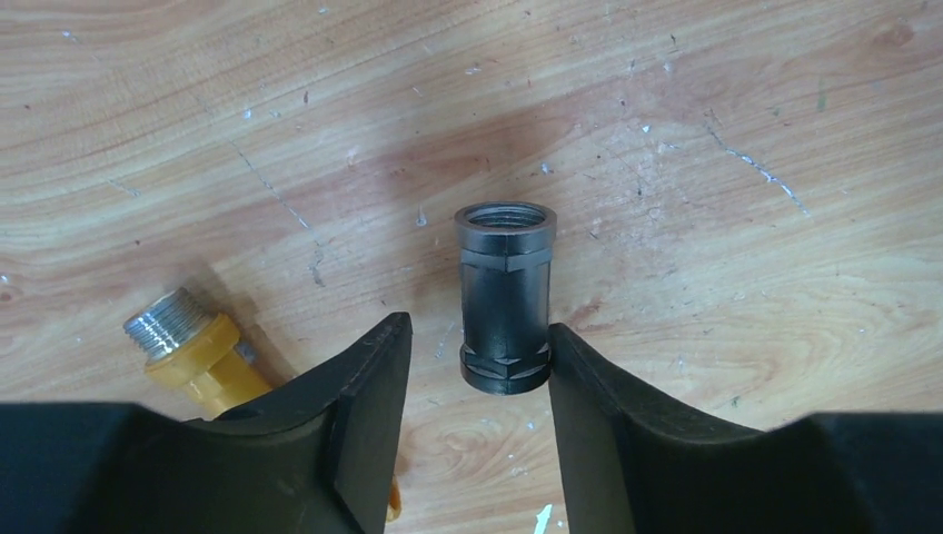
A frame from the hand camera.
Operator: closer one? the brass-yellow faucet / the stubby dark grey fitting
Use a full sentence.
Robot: In the comparison between the brass-yellow faucet and the stubby dark grey fitting, the closer to the camera is the stubby dark grey fitting.
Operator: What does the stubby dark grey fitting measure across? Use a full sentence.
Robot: The width of the stubby dark grey fitting is 2 cm.
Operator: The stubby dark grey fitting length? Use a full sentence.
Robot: The overall length of the stubby dark grey fitting works out to 5 cm.
